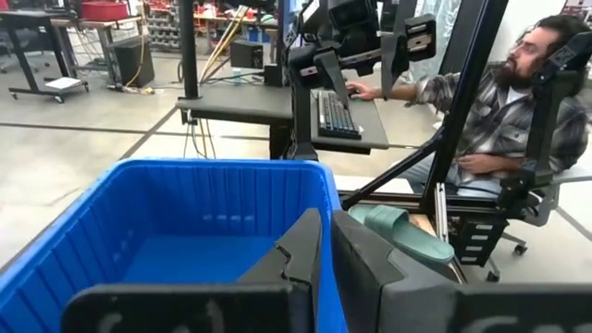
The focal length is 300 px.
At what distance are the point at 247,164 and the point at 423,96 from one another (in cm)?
107.2

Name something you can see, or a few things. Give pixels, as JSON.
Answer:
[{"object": "person", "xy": [500, 120]}]

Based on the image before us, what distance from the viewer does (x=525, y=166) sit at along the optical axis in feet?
2.711

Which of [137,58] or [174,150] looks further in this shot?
[137,58]

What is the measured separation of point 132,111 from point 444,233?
337.9 cm

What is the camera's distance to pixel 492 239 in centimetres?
86.3

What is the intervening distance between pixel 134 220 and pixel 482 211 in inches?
34.45

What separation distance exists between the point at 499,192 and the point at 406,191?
271mm

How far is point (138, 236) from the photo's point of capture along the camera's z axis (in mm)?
635

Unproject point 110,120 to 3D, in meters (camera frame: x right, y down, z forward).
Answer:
(-1.889, -0.490, 2.986)

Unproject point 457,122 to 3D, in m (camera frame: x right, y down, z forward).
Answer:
(0.353, -0.104, 0.661)

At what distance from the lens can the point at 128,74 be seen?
3653 mm

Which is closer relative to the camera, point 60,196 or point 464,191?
point 464,191

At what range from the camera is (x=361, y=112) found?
1.283 metres

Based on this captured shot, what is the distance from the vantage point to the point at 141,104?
134.66 inches

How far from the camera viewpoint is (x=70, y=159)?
235.1cm

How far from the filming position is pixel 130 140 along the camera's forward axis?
267.4cm

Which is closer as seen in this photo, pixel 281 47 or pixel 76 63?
pixel 281 47
